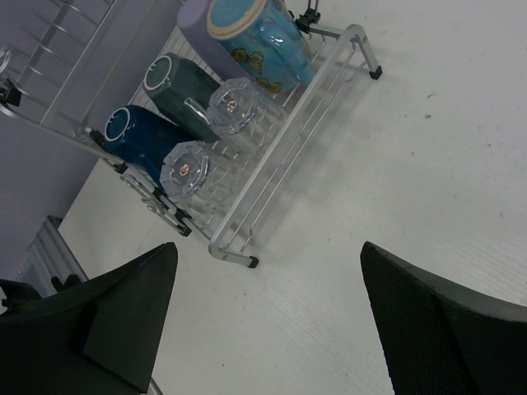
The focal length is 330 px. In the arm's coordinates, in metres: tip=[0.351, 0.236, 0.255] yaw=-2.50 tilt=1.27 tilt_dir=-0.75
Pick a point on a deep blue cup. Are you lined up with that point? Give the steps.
Deep blue cup: at (141, 136)
Spot straight below the gripper: (380, 285)
Gap right in the picture ≈ -0.233 m
Gap up in the picture ≈ 0.176 m
Picture right, in the arm's axes = (cos(yaw), sin(yaw)) = (cos(-2.50), sin(-2.50)) = (-0.801, -0.598)
Picture up, in the arm's axes = (-sin(yaw), cos(yaw)) = (0.598, -0.801)
Move = gap right × picture right + gap up × picture up = -0.233 × (-0.801, -0.598) + 0.176 × (0.598, -0.801) = (0.292, -0.002) m
Goal = tip + move = (0.351, 0.236) + (0.292, -0.002) = (0.643, 0.234) m
Length of the move = √(0.292² + (-0.002)²) = 0.292 m
Lined up (within 0.02 m)? 0.292 ≥ 0.02, so no
